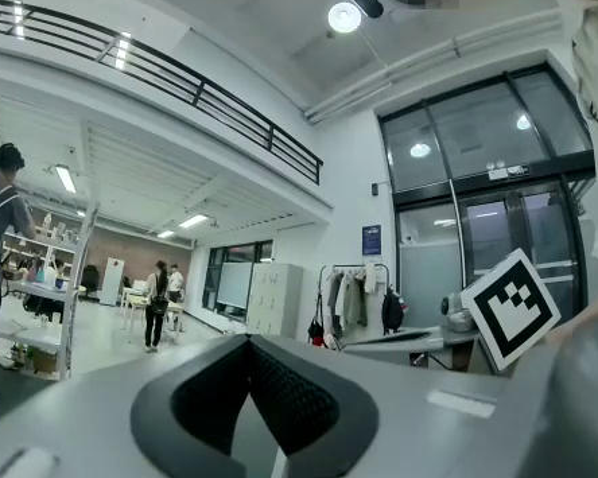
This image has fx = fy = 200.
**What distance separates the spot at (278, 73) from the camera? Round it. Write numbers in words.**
three hundred forty-one centimetres

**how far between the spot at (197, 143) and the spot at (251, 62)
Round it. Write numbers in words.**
two hundred fifty-four centimetres

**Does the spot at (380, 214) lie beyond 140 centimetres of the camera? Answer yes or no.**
yes

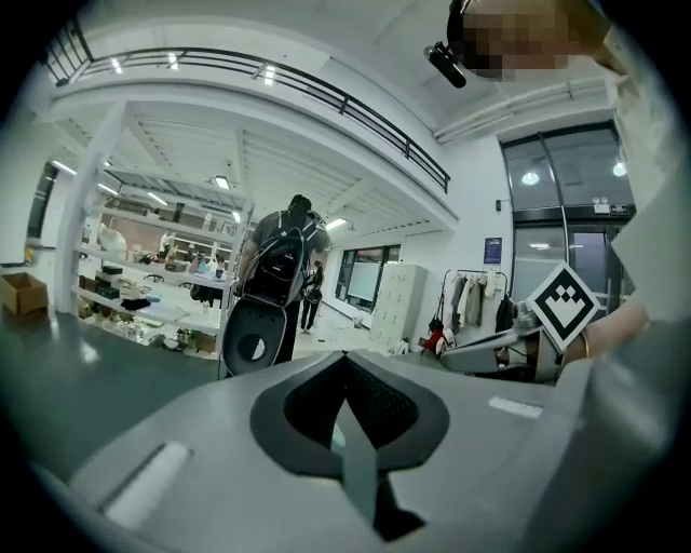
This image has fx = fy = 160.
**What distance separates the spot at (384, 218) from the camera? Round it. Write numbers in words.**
three hundred eighty-four centimetres

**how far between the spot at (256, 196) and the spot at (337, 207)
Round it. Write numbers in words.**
two hundred ten centimetres

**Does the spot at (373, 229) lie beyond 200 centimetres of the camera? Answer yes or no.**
yes

